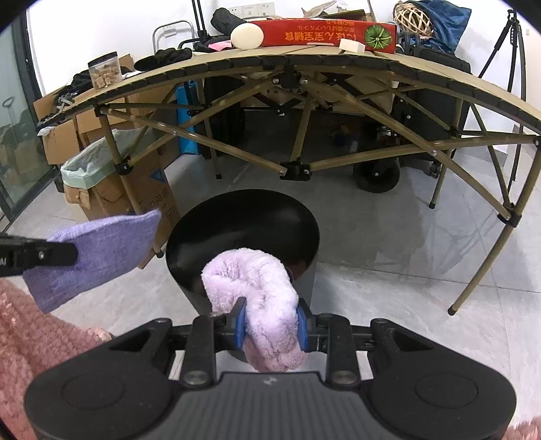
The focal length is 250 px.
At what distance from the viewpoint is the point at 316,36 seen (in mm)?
402

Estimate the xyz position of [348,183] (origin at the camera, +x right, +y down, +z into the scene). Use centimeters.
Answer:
(28.7, -22.8, 89.6)

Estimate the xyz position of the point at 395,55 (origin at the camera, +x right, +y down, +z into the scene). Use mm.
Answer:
(251, -385, 356)

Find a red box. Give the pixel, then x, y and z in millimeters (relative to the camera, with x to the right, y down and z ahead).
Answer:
[324, 32], at (114, -457, 390)

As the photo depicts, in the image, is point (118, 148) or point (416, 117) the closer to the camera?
point (118, 148)

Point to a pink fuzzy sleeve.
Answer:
(30, 342)

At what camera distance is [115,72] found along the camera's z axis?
44.8 centimetres

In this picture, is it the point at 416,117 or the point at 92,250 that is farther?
the point at 416,117

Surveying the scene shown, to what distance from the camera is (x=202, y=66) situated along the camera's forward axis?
0.220 metres

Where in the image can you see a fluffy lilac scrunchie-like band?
(252, 281)

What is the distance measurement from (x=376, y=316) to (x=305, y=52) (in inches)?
21.19

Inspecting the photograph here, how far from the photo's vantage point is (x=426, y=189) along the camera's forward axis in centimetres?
85.5

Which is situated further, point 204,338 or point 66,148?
point 66,148

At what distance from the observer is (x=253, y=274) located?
148 mm

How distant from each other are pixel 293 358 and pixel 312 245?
0.257 metres

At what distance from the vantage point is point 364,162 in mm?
793

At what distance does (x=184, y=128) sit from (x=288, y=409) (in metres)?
0.436

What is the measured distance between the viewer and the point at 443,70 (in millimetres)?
224

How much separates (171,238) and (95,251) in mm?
186

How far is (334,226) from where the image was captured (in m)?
0.746
